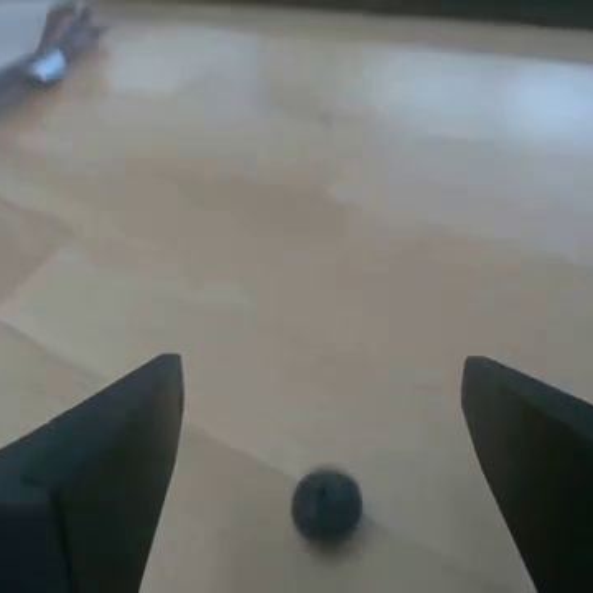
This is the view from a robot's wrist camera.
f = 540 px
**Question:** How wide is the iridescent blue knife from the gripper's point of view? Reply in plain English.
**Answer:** I can't find the iridescent blue knife in this picture.

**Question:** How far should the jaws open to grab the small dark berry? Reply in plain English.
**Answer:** roughly 0.016 m

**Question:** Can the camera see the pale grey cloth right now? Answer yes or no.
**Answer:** no

